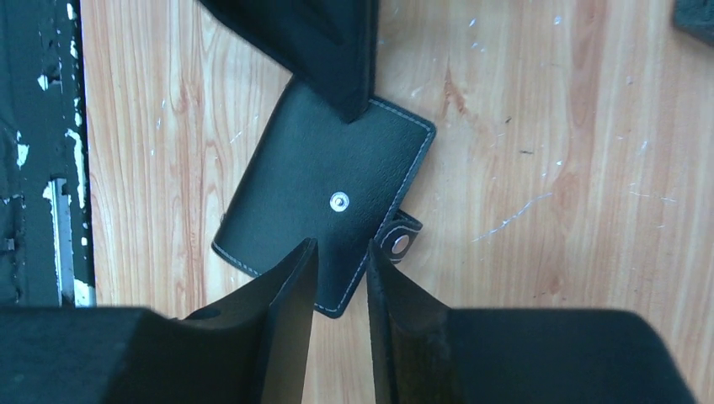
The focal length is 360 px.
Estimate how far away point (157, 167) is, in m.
0.202
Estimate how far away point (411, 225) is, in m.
0.179
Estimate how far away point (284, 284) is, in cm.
9.5
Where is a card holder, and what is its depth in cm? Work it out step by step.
Pixel: (326, 181)
Endpoints: (251, 158), (415, 236)
Apparent size = √((415 − 251)² + (236 − 158)²) = 182 px
Actual size ≈ 8.9 cm
Depth = focal length × actual size / apparent size = 360 × 8.9 / 182 = 17.6 cm
